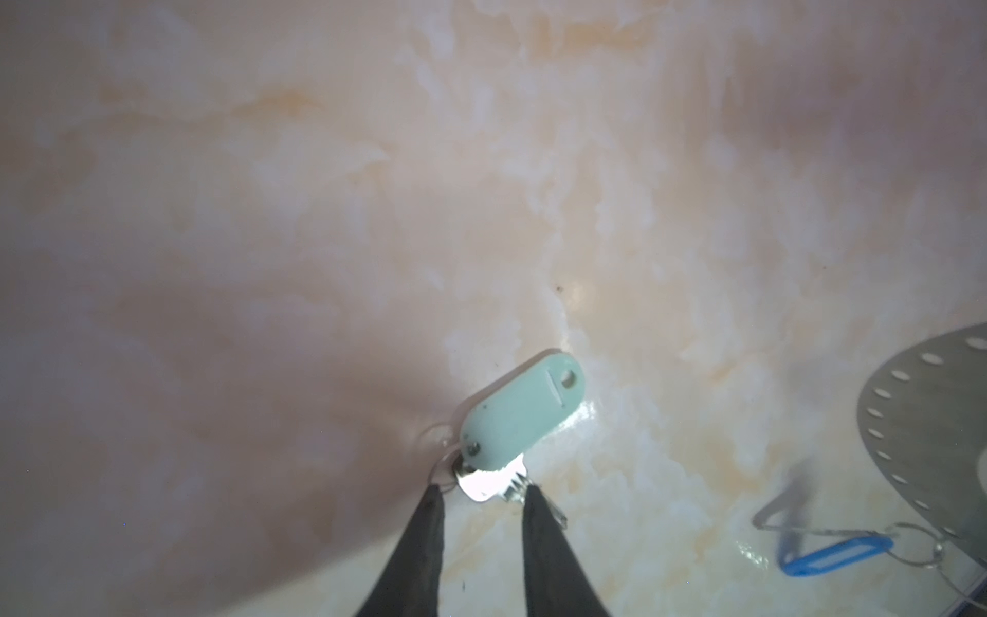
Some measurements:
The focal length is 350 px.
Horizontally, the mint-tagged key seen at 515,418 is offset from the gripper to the right.
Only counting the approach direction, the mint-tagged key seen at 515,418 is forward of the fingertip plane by 1.0 in.
